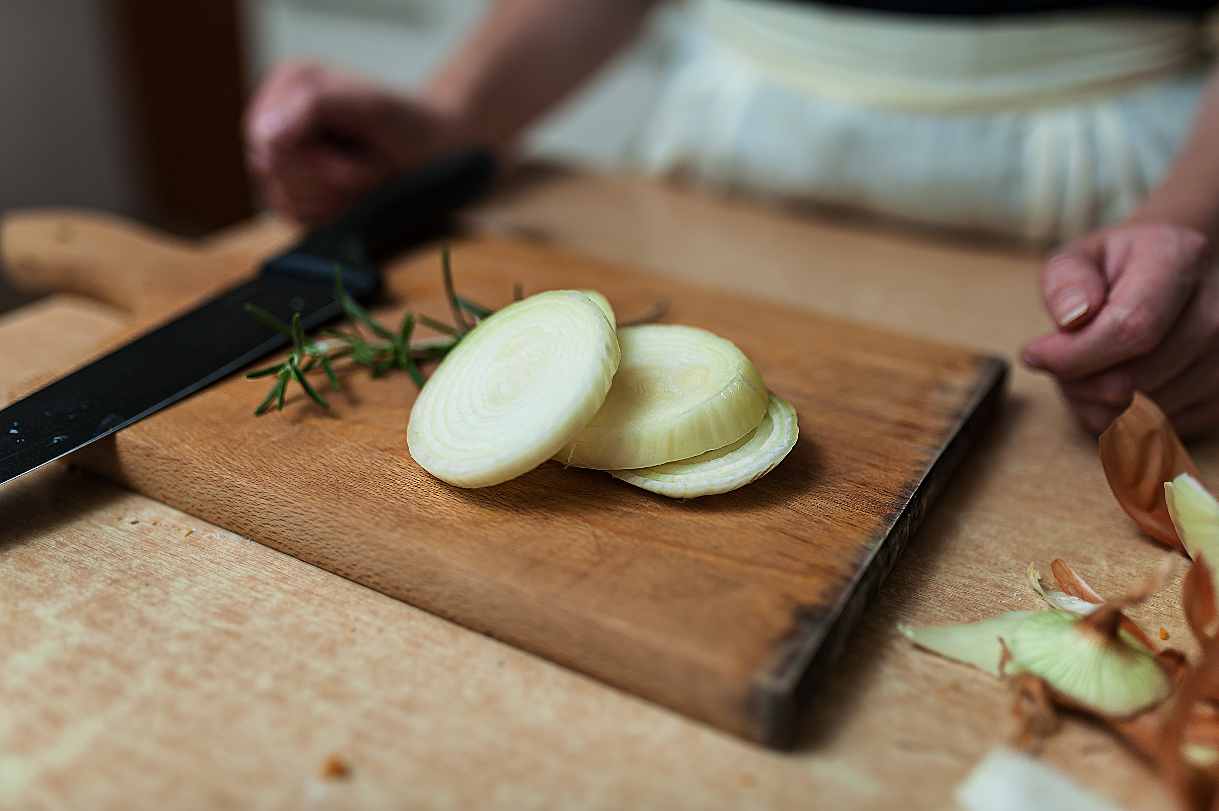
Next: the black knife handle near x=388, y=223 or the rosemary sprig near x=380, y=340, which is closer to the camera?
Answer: The rosemary sprig
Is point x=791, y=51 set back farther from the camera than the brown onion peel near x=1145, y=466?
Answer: Yep
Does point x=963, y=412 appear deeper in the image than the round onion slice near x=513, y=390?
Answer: Yep
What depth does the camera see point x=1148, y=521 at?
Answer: ~42.4 cm
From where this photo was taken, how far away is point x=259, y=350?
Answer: ~47.2 cm
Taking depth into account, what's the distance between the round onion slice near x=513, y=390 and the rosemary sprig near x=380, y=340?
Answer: ~11.4 cm
